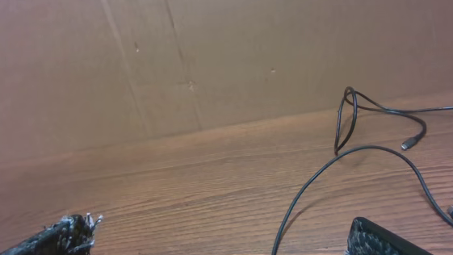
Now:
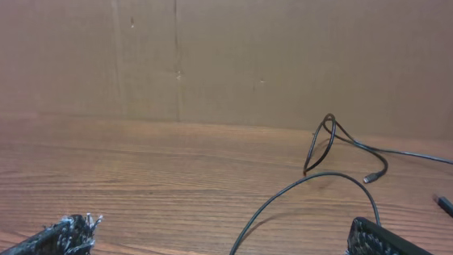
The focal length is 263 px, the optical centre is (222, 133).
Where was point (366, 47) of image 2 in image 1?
[373, 8]
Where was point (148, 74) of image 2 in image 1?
[162, 92]
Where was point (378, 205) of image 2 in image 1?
[422, 170]
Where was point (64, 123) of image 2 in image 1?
[97, 155]
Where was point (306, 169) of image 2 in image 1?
[336, 148]
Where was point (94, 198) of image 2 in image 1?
[136, 219]
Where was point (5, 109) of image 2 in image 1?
[46, 154]
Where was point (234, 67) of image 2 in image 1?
[242, 64]
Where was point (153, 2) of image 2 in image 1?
[151, 23]
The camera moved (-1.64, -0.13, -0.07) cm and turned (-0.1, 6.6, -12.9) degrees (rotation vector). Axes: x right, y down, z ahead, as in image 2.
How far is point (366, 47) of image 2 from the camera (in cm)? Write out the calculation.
In image 1: (373, 8)
Lens distortion: small
With the camera's turn undone = (373, 8) rotated by (0.1, -6.6, 12.9) degrees = (357, 46)
Parallax in x = 357 − 366 = -9 px, too small to triangulate
Depth by eye ≈ 53.5 cm
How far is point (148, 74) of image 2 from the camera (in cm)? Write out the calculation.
In image 1: (162, 92)
Lens distortion: small
With the camera's turn undone = (162, 92) rotated by (0.1, -6.6, 12.9) degrees = (141, 74)
Parallax in x = 141 − 148 = -7 px, too small to triangulate
Depth by eye ≈ 61.4 cm
